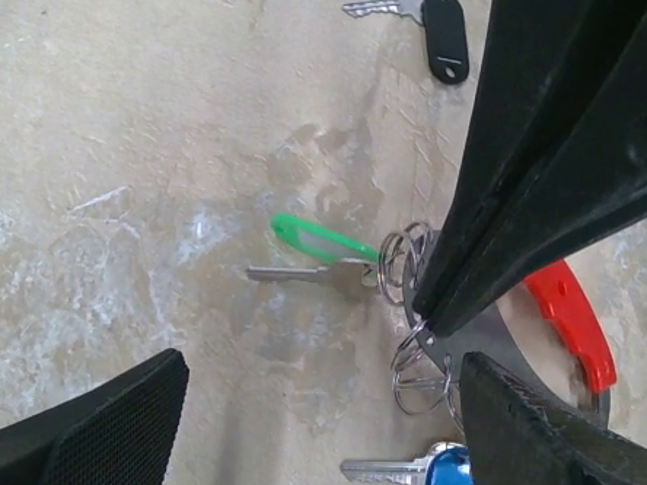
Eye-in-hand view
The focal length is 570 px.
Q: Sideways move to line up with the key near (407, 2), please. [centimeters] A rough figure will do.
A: right: 4cm
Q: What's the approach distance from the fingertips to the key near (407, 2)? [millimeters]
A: 197mm
